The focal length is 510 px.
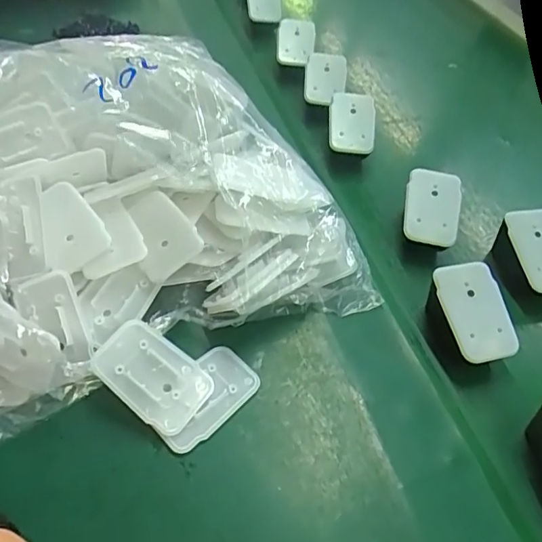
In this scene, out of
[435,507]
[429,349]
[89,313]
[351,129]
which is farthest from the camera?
[351,129]

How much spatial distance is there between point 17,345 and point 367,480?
22.1 centimetres

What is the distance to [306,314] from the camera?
0.360 metres

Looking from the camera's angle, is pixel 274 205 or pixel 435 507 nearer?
pixel 435 507

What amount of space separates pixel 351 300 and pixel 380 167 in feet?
0.536

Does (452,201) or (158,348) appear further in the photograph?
(452,201)

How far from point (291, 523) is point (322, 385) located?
83mm

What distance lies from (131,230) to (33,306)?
77mm

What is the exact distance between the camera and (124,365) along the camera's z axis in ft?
1.000

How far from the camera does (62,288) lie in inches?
12.47

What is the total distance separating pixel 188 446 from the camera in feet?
0.985

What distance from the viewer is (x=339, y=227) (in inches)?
14.43

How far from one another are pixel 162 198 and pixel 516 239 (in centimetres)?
26.1

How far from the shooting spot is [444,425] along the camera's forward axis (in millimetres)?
312

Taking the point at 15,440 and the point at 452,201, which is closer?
the point at 15,440

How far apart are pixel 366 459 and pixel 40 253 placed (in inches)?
9.35

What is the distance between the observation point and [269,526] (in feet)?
0.928

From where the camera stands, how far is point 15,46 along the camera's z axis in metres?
0.376

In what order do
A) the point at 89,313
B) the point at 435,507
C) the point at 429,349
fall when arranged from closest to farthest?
1. the point at 435,507
2. the point at 89,313
3. the point at 429,349

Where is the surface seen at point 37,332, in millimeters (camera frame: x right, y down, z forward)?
(-136, 36, 297)

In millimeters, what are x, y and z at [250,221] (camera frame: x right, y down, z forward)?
(-14, -32, 334)

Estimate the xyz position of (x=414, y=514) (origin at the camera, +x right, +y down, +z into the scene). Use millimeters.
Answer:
(82, 140, 293)

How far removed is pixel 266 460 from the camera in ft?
0.980
